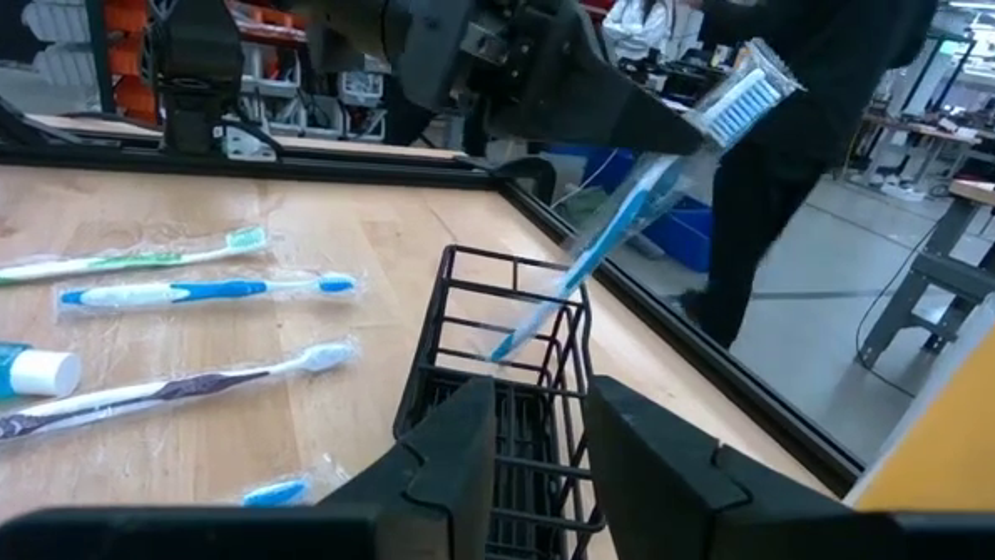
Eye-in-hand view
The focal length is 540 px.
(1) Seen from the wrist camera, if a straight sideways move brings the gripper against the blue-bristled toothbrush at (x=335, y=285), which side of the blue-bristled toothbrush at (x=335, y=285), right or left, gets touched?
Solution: right
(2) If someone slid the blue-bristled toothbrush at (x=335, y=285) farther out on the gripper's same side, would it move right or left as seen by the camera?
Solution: left
